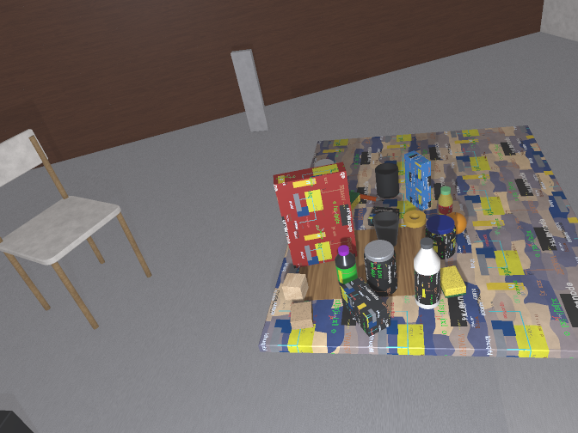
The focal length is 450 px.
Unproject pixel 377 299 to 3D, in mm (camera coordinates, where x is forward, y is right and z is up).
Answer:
(1127, 221, -208)

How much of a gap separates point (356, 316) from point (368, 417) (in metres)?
0.682

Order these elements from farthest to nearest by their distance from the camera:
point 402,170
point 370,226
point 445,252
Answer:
1. point 402,170
2. point 370,226
3. point 445,252

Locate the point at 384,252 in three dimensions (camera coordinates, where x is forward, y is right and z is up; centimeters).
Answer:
(115.8, 24.5, -9.2)

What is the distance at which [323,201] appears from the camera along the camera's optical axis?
125.4 cm

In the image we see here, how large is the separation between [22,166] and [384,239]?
72.21 inches

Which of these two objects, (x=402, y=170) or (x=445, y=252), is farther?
(x=402, y=170)

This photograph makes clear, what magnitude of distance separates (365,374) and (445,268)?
74.4 centimetres

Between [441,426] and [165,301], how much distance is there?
144.1 centimetres

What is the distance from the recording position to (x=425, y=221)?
1.437 metres

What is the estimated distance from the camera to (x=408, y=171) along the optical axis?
1.488 metres

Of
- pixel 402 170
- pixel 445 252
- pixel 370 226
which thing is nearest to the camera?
pixel 445 252

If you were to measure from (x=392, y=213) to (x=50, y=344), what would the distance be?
5.998 feet

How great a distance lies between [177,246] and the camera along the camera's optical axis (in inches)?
107.28

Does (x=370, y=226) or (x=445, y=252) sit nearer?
(x=445, y=252)

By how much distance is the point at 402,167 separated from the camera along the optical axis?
1.744m

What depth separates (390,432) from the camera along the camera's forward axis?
157.0 cm

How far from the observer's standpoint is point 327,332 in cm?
116.4

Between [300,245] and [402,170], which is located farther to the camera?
[402,170]

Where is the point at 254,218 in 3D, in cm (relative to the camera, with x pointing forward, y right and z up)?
(280.9, -21.3, -1.3)

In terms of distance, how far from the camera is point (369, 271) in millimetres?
1184

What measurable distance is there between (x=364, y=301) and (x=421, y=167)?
0.513 m

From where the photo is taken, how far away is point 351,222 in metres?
1.300
